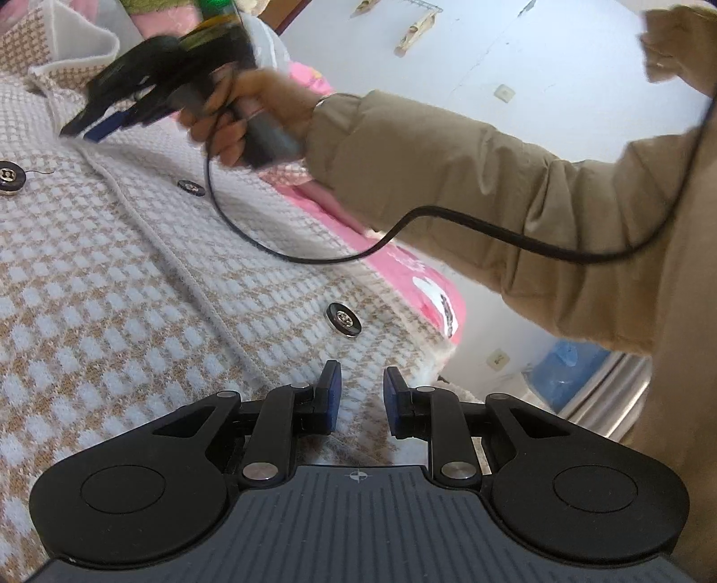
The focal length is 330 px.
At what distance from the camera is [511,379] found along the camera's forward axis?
4.835ft

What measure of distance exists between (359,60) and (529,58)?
924mm

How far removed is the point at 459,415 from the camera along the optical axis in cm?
8.5

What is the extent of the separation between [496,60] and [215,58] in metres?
1.733

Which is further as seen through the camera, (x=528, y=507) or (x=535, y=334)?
(x=535, y=334)

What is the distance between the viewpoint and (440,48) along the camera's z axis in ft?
4.511

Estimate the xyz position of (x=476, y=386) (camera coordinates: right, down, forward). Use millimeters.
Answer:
(575, 467, 1556)

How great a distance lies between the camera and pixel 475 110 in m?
1.387

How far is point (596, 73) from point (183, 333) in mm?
2086

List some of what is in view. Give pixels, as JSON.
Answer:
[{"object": "bed", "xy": [417, 269]}, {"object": "black cable", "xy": [403, 224]}]

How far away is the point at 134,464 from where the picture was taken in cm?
5.2

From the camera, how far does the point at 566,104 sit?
1.253 metres

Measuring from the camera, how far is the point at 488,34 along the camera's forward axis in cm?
129.7

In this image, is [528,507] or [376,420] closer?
[528,507]

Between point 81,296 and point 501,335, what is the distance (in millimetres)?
1613

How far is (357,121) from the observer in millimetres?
215

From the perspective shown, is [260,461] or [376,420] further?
[376,420]

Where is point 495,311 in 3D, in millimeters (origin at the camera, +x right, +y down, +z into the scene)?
(632, 86, 1488)
